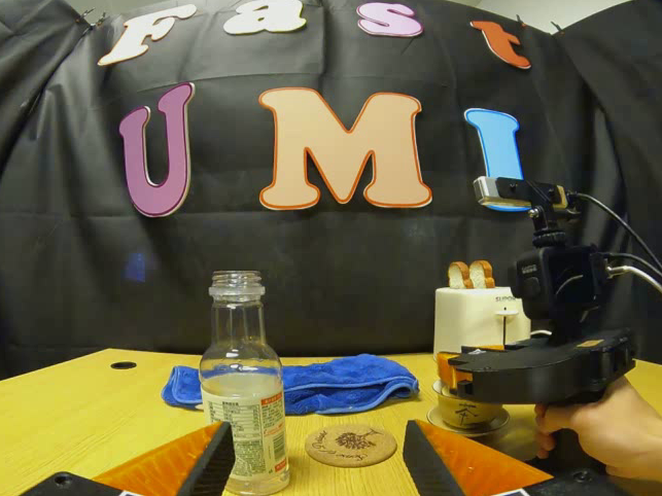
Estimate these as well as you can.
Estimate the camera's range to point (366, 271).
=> It's about 71.3 cm away.
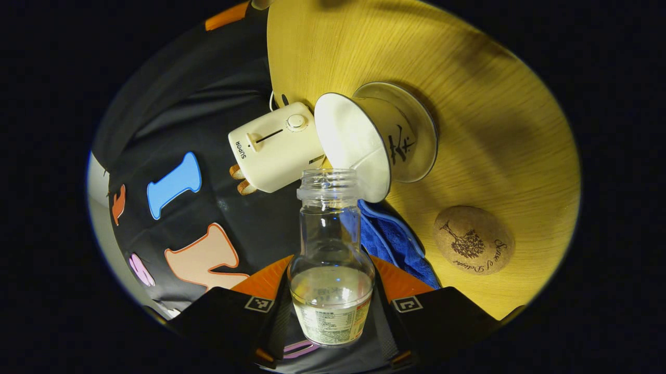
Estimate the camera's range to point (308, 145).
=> It's about 32.1 cm away.
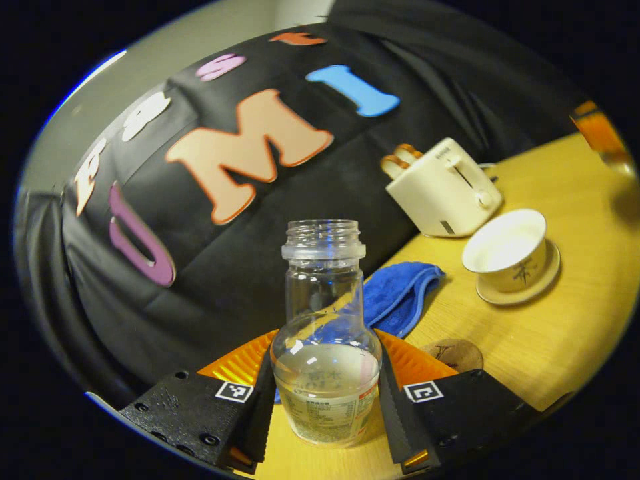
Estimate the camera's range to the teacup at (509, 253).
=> It's about 16.5 cm away.
